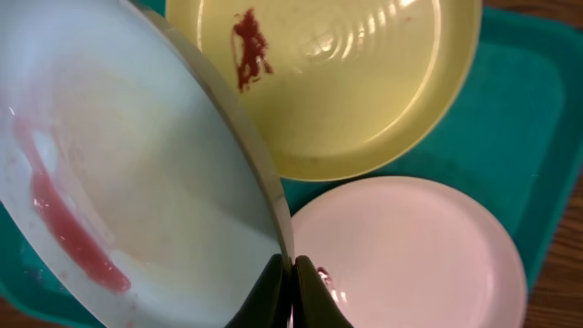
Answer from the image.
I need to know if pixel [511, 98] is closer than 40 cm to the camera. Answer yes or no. yes
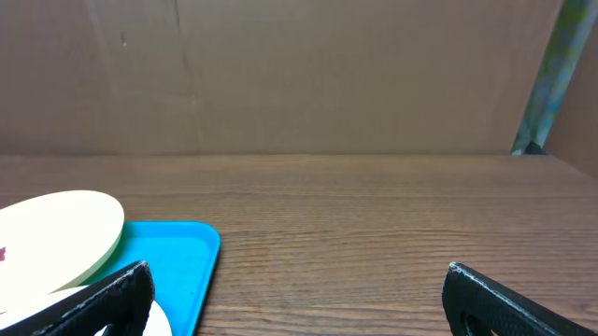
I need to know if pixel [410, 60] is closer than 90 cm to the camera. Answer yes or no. yes
